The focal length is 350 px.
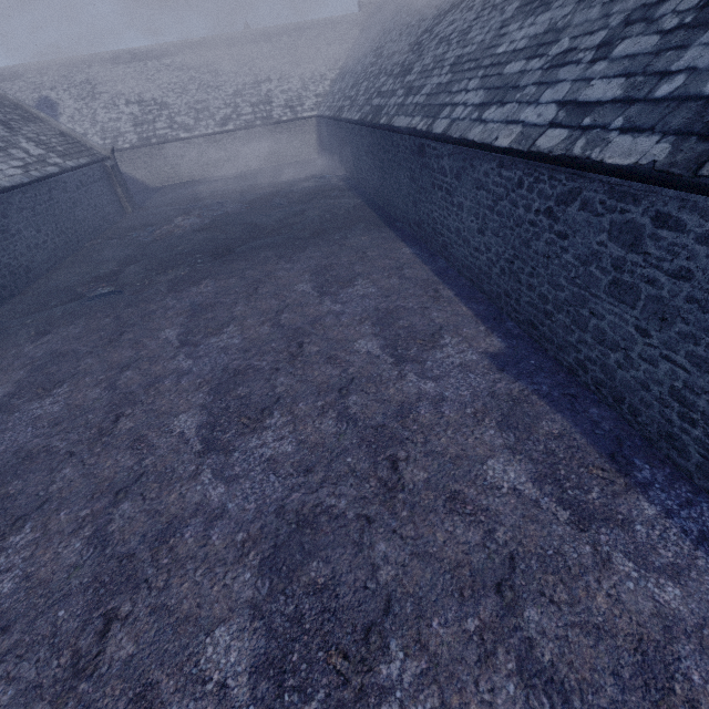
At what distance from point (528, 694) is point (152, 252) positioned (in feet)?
51.2

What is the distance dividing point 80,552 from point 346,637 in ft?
10.7

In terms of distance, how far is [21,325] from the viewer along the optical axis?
9.66m

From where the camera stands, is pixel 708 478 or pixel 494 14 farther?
pixel 494 14

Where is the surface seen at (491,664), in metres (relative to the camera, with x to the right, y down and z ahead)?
(1.10, 2.49, 2.85)

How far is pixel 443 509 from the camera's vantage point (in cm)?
393

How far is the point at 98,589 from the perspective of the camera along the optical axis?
12.3ft

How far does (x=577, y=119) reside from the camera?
4.38m

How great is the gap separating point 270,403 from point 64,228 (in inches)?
607

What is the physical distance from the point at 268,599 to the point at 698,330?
4.88 m

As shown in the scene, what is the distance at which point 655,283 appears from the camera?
3.71 metres

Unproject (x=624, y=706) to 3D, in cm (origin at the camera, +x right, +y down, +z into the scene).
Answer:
(196, 255, 257)

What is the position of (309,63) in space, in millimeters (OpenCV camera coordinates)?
(-3609, -23392, 28516)

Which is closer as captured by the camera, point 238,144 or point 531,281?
point 531,281

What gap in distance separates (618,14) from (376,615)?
302 inches

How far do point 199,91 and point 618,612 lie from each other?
3664 cm

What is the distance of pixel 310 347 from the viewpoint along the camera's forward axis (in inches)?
270

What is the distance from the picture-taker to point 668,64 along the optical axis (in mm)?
3676

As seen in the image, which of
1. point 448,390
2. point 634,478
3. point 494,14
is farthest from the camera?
point 494,14

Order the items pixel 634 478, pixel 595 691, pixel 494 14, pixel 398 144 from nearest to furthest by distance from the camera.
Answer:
pixel 595 691 < pixel 634 478 < pixel 494 14 < pixel 398 144

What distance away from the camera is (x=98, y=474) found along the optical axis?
501 centimetres

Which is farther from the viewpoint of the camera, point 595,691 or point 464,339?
point 464,339

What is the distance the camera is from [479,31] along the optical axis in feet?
27.0
